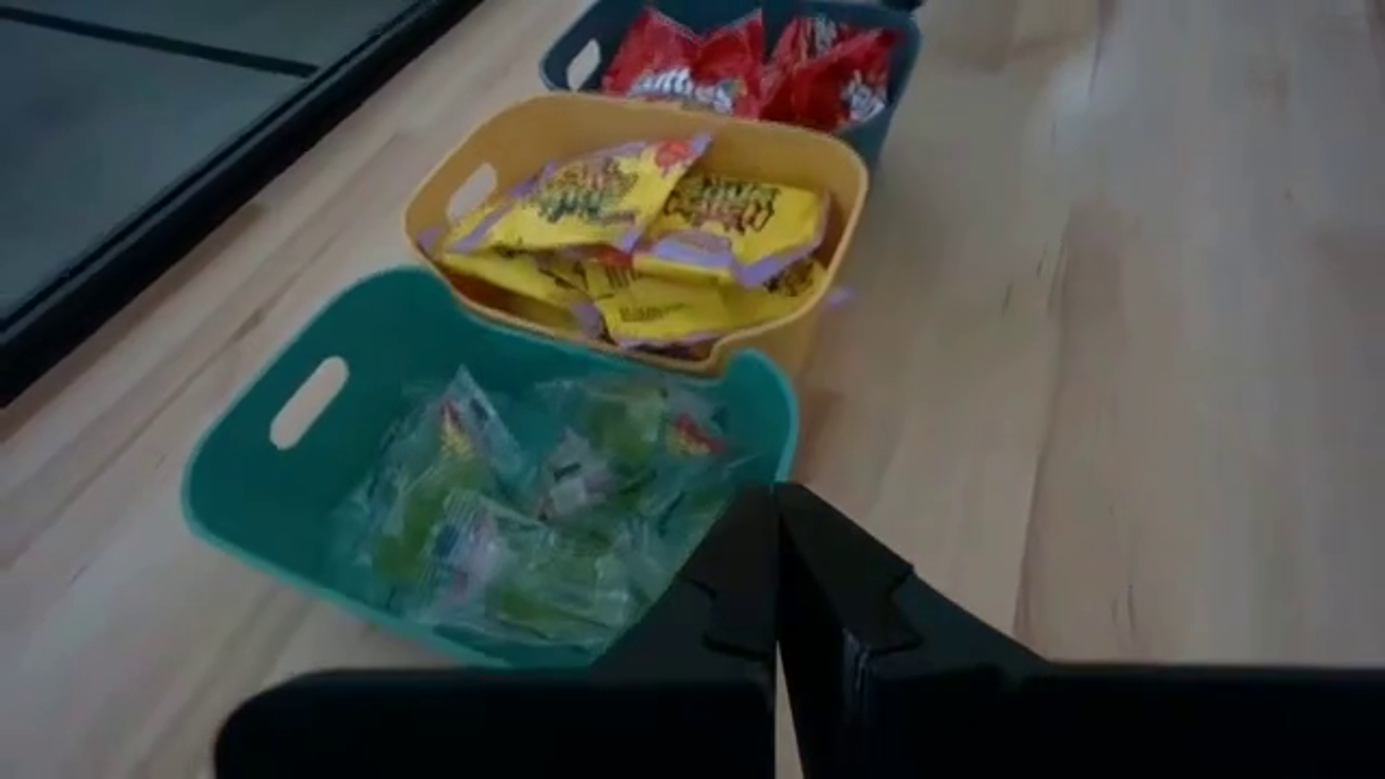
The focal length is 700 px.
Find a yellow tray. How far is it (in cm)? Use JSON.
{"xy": [559, 126], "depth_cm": 28.3}
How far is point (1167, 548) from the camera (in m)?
0.216
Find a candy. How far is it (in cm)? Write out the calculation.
Position in the image: (594, 197)
Opposite edges: (446, 248), (675, 183)
Span in pixels = √((675 - 446)² + (248 - 183)²) = 238 px
Actual span ≈ 8.6 cm
Depth = focal length · actual span / span in pixels = 700 · 8.6 / 238 = 25.3 cm
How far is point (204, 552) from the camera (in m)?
0.237
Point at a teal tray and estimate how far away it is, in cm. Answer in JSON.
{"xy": [267, 490], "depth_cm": 20.8}
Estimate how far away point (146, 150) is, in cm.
184.5
